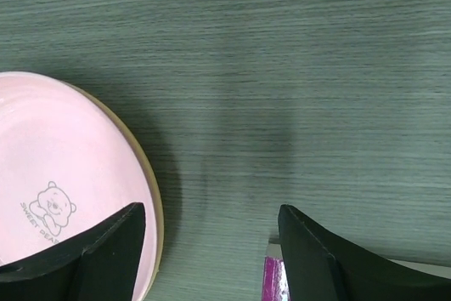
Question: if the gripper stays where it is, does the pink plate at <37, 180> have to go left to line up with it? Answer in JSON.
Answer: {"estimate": false}

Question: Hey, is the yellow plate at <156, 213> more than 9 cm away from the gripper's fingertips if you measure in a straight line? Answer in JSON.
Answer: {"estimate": false}

